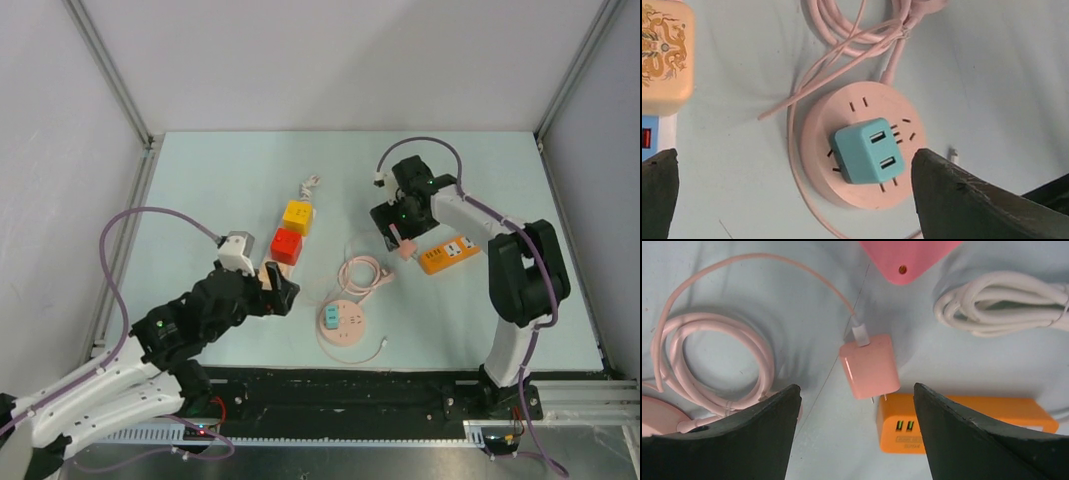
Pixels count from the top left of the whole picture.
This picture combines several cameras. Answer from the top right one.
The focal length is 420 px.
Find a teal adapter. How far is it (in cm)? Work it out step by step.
Location: (869, 149)
Edge pixels: (857, 125), (878, 182)
Span in pixels = √((878 − 857)² + (182 − 125)²) = 61 px
Physical span ≈ 4.0 cm
Depth = focal length × physical span / span in pixels = 420 × 4.0 / 61 = 27.5 cm
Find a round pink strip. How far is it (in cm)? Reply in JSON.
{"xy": [821, 126], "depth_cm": 31.2}
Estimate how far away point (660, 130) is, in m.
0.267
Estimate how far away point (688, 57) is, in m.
0.223
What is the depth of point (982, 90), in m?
0.415
